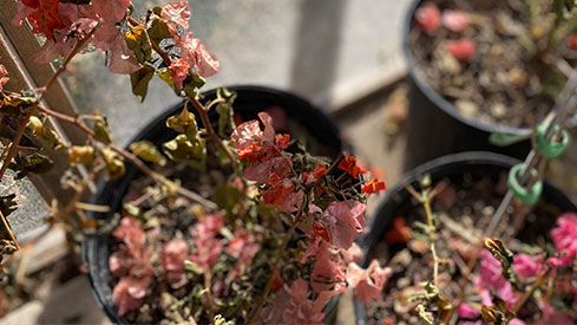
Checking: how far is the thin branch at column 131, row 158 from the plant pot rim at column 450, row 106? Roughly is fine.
449 mm
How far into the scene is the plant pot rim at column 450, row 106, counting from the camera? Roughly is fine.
1216 mm
